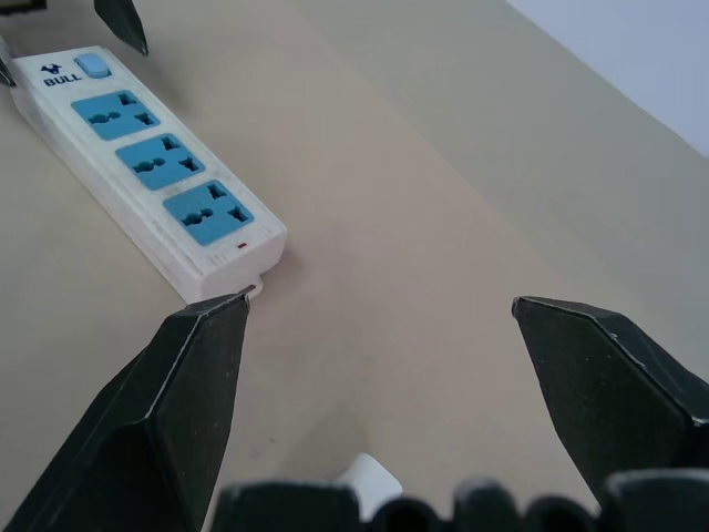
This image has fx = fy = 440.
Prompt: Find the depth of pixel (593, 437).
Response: 2.9 in.

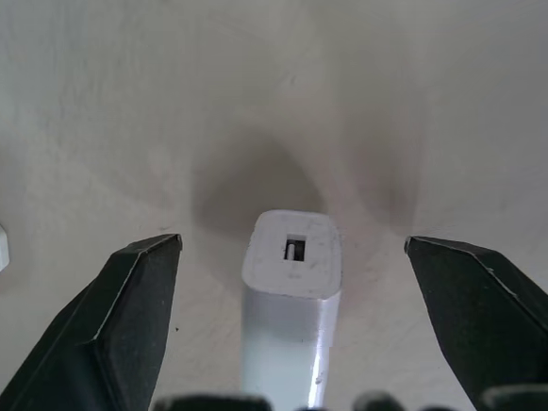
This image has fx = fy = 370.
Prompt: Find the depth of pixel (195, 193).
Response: 4.3 in.

